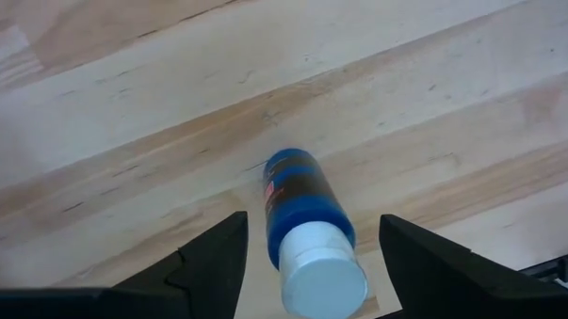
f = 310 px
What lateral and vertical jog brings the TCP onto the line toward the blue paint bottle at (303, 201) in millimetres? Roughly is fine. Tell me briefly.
Slide 4 mm to the left and 5 mm up.
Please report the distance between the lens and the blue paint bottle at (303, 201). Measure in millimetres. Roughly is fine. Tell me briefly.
Somewhere near 116 mm.
